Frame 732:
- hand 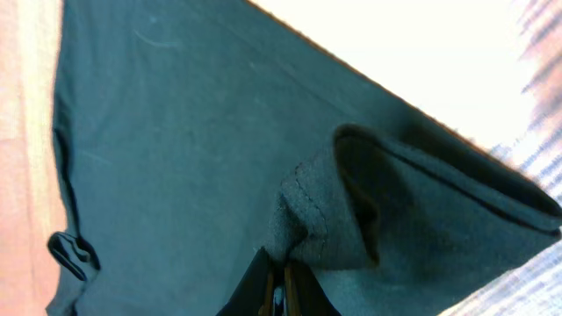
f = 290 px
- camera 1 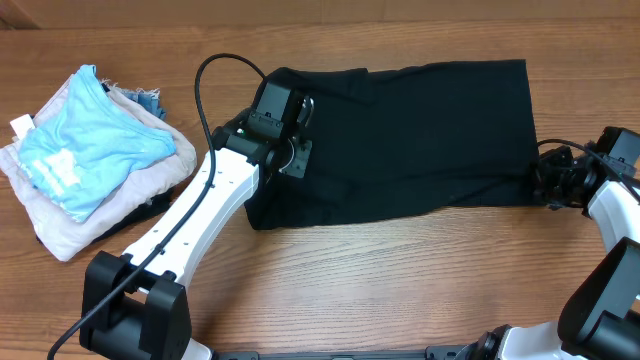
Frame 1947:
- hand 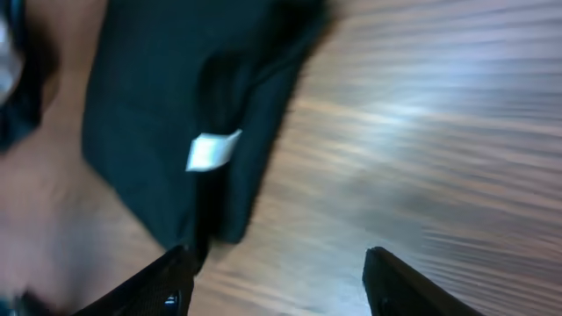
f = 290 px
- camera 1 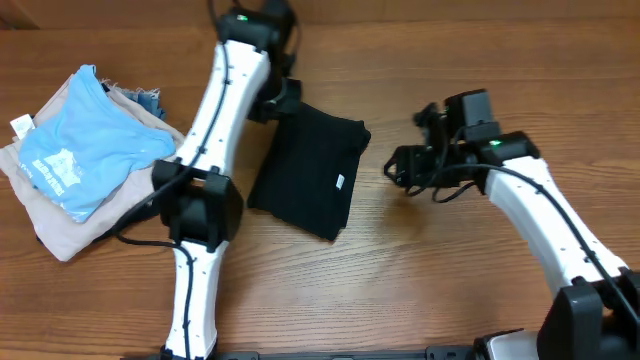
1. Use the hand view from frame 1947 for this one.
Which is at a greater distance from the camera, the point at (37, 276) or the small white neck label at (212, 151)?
The point at (37, 276)
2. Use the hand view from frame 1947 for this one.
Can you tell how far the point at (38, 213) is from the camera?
434mm
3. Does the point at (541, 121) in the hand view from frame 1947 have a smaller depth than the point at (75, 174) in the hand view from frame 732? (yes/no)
Yes
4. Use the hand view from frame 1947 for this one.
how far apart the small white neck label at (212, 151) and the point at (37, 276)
454mm
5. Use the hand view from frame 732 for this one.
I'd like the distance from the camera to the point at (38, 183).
419mm
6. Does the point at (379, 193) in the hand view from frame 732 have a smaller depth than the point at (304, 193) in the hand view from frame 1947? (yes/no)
Yes
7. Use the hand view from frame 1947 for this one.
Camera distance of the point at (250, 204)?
241mm
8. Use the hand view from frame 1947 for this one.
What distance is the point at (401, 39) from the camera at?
181mm
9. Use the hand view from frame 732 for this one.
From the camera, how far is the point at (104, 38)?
232mm
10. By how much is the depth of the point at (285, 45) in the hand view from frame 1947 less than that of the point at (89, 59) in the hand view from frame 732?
48mm
